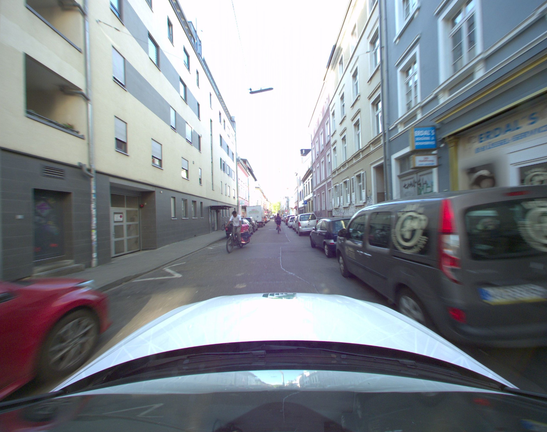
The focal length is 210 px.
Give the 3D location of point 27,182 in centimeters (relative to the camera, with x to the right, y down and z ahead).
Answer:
(-642, -88, 553)

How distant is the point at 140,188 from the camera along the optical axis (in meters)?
10.1

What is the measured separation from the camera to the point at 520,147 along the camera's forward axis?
4.50 m

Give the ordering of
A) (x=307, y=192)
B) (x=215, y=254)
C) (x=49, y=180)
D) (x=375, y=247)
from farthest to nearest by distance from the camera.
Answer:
(x=307, y=192), (x=215, y=254), (x=49, y=180), (x=375, y=247)

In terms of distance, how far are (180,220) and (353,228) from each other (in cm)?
1242

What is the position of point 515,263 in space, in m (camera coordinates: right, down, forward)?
(2.35, 0.45, 1.99)

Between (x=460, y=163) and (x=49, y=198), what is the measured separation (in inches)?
481

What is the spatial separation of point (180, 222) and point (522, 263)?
14.9m

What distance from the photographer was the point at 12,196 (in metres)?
5.24

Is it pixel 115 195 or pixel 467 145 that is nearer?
pixel 467 145

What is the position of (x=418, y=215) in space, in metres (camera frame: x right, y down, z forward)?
(1.71, -0.01, 2.42)

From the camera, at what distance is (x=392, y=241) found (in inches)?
110

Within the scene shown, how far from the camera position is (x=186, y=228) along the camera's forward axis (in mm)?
14904

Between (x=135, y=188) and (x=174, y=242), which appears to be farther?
(x=174, y=242)

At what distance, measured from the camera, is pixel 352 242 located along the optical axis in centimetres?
440

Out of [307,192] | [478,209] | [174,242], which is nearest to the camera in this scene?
[478,209]

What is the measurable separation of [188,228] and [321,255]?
35.5 ft

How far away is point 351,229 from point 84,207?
8525mm

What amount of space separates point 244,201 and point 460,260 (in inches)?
1372

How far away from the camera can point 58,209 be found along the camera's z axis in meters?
6.58

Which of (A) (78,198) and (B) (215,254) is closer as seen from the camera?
(A) (78,198)

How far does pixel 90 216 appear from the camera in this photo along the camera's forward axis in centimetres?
733

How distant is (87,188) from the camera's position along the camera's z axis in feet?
23.7
